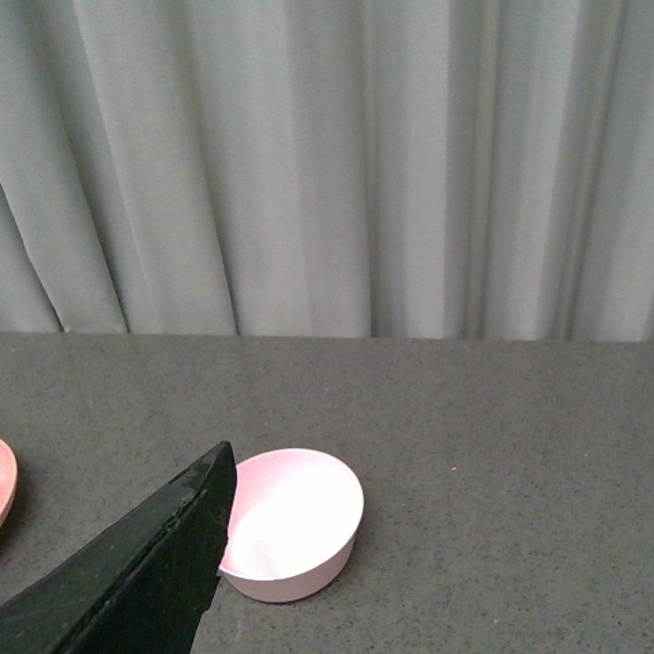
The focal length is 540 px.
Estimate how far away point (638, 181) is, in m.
0.609
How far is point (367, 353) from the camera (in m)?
0.667
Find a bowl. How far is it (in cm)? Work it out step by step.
Position in the image: (293, 525)
Edges: (279, 602), (307, 449)
Apparent size = sqrt((307 - 279)**2 + (602 - 449)**2) = 156 px
Physical size ~ 12.0 cm
Depth = focal length * physical size / apparent size = 540 * 12.0 / 156 = 41.5 cm
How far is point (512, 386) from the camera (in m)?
0.609
